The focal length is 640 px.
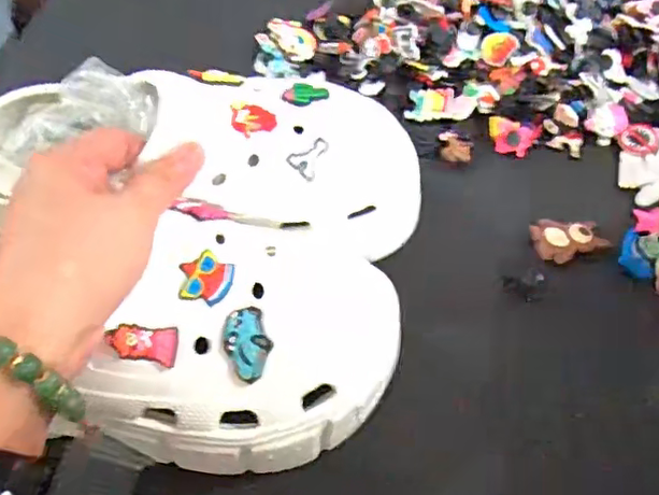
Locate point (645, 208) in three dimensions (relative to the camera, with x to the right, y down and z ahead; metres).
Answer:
(0.203, -0.025, 0.411)

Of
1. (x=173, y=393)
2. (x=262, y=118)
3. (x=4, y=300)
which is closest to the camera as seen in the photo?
(x=4, y=300)

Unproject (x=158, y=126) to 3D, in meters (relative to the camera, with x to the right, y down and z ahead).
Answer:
(-0.084, -0.059, 0.314)

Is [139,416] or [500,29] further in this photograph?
[500,29]

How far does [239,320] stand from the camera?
29.8 cm

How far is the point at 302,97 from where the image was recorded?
0.36 meters

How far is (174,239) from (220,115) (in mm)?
71

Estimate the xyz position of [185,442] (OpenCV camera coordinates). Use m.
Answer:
(-0.068, 0.092, 0.302)

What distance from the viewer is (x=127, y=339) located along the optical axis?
0.29m

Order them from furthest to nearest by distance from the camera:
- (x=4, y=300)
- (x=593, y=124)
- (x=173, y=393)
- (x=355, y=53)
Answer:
(x=355, y=53) → (x=593, y=124) → (x=173, y=393) → (x=4, y=300)

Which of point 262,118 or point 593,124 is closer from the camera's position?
point 262,118

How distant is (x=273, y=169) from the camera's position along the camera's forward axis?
0.34 meters

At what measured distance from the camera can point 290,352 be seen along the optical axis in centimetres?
29.9

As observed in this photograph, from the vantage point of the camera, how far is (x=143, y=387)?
29.2 centimetres

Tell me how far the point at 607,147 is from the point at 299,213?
231 mm

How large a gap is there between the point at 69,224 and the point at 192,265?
0.07 metres

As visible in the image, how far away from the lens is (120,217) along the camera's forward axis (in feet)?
0.89

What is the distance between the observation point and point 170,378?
0.29m

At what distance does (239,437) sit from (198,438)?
0.02 metres

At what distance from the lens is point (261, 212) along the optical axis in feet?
1.13

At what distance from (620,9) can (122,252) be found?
16.57 inches

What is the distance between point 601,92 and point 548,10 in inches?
3.42

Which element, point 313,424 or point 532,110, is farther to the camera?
point 532,110
